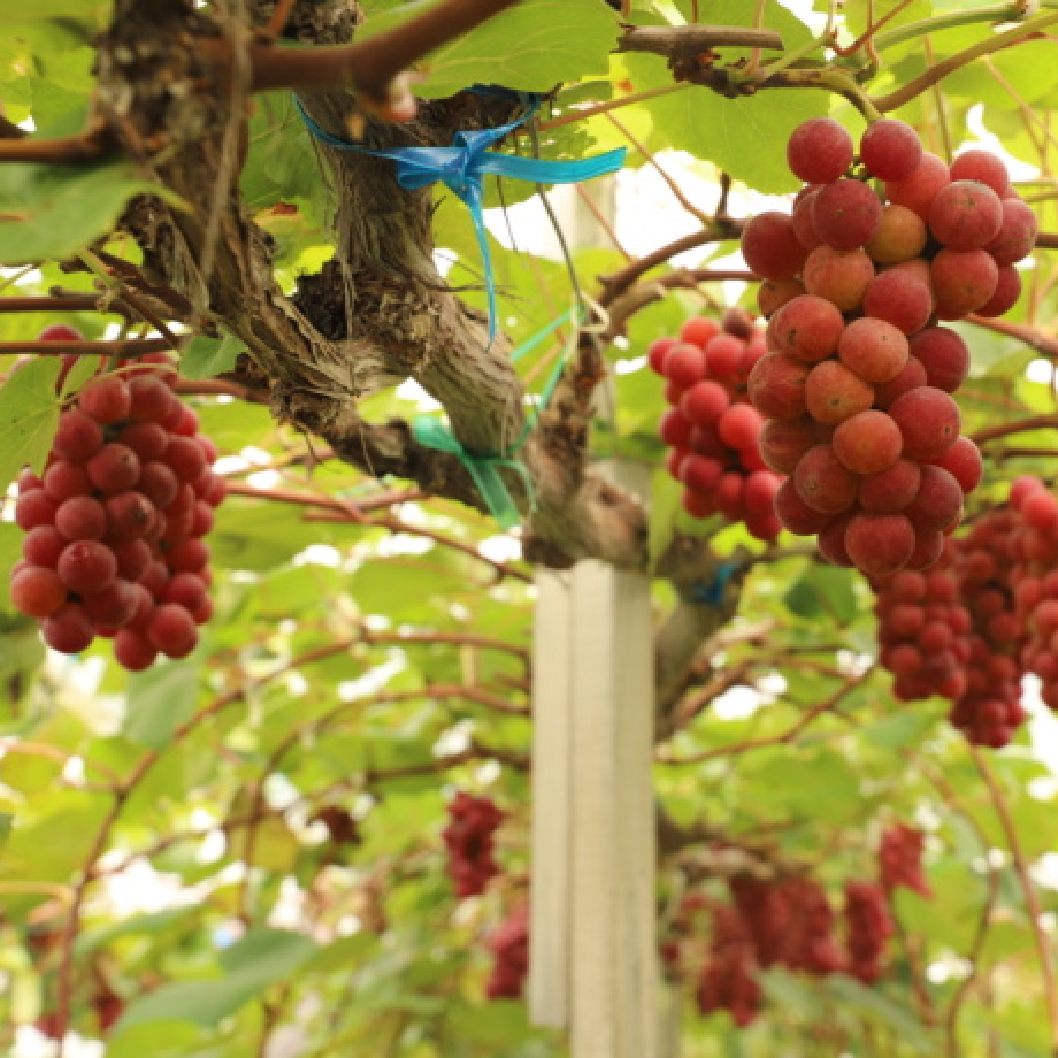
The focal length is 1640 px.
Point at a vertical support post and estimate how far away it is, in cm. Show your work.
Position in the image: (596, 815)
Endpoints: (592, 562), (596, 1054)
Size in the image = √((596 - 592)² + (1054 - 562)²) = 492 px
Actual size ≈ 34.7 cm
Depth = focal length · actual size / size in the image = 1640 · 34.7 / 492 = 115.7 cm
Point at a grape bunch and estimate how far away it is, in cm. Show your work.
Position in the image: (879, 334)
Endpoints: (861, 569), (898, 123)
Size in the image = √((898 - 861)² + (569 - 123)²) = 448 px
Actual size ≈ 17.0 cm
Depth = focal length · actual size / size in the image = 1640 · 17.0 / 448 = 62.2 cm
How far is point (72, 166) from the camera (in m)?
0.50
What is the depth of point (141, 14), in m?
0.48
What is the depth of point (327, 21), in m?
0.58
